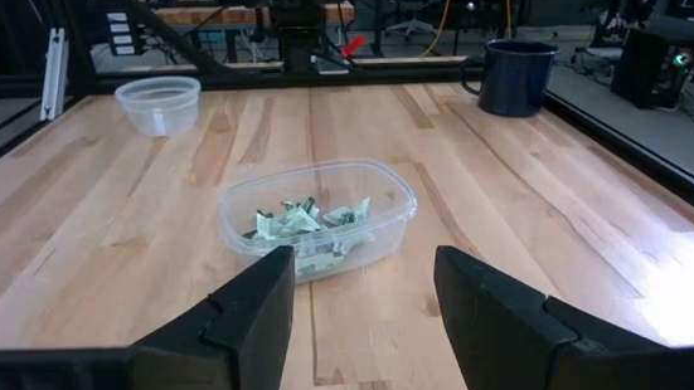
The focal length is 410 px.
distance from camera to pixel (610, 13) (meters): 3.525
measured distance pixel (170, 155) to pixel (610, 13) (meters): 4.196
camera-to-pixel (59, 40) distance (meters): 0.611
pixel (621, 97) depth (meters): 2.886
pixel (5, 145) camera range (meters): 0.498
